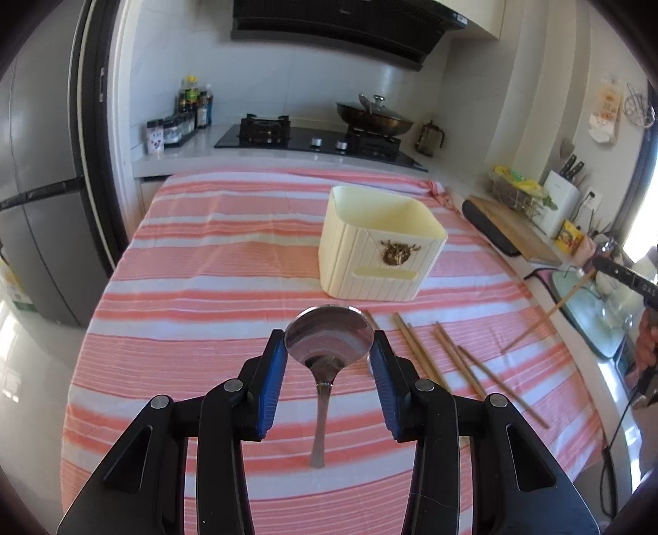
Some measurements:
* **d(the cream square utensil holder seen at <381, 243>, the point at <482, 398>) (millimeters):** 258
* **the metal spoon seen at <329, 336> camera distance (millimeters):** 121
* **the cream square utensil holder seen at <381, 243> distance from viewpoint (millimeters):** 308
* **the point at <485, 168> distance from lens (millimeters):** 855
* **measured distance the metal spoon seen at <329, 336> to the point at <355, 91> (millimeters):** 1283
